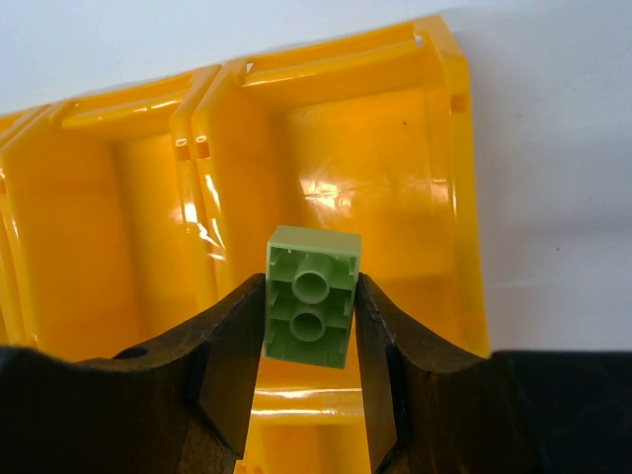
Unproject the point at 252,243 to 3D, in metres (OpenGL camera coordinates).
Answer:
(-0.037, -0.004, -0.199)

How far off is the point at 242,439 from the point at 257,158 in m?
0.148

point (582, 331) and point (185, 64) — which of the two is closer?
point (582, 331)

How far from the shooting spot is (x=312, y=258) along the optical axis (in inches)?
5.30

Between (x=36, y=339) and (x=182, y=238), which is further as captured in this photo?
(x=182, y=238)

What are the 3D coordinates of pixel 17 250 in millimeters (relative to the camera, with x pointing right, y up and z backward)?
(-163, -8, -204)

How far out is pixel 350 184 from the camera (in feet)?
0.772

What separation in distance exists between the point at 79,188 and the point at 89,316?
0.264 ft

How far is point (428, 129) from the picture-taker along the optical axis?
8.71 inches

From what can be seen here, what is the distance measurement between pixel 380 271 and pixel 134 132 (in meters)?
0.176

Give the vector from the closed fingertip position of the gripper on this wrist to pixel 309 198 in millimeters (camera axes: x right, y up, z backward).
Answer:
(-4, 41, -92)

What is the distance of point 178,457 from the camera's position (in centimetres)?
6.8

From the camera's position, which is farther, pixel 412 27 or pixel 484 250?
pixel 484 250

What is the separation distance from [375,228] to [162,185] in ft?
0.482

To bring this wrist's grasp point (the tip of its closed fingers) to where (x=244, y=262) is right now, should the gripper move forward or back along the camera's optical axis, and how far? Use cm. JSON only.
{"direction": "forward", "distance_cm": 4.0}

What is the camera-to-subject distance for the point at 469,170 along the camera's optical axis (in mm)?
154

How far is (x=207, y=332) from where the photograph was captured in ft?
0.289

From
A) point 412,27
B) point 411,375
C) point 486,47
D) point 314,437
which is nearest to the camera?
point 411,375

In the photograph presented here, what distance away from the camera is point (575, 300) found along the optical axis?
0.721 ft

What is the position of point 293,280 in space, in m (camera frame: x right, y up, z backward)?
(-0.010, -0.016, -0.131)

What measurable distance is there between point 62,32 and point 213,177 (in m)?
0.198

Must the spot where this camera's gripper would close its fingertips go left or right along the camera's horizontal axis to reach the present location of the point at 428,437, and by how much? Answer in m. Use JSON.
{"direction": "right", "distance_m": 0.020}

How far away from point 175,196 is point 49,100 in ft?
0.396

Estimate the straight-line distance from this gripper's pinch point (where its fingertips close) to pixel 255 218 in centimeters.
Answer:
7.0

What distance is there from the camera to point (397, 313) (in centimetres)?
10.1

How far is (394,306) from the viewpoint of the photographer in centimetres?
10.8

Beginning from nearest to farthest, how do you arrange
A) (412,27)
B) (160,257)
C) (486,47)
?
(412,27), (486,47), (160,257)
